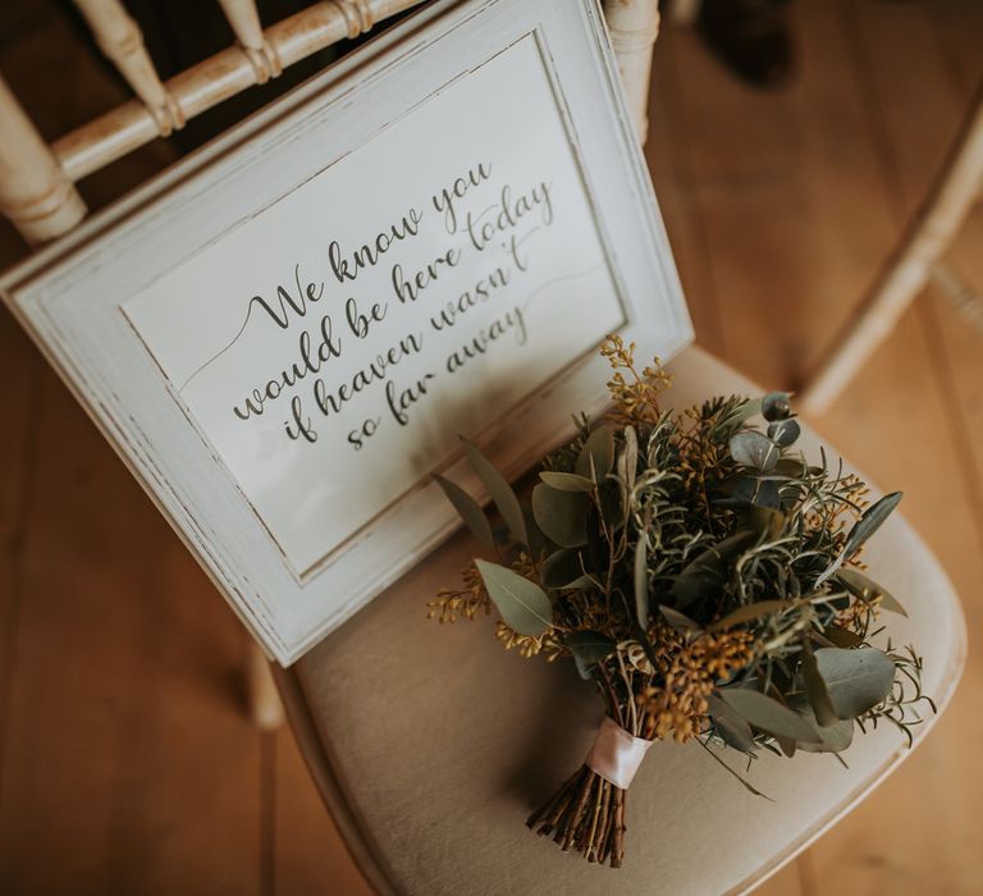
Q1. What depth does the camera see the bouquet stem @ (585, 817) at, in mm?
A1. Estimated at 739 millimetres.

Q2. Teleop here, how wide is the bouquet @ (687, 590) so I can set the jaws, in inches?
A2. 10.7 inches or so.

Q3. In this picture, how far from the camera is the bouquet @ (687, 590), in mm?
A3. 681 millimetres, roughly.

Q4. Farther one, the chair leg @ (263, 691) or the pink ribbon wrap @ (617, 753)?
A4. The chair leg, by depth.

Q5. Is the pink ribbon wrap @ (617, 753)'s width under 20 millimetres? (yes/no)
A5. No.

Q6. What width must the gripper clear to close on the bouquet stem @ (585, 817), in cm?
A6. 4.8 centimetres, roughly.

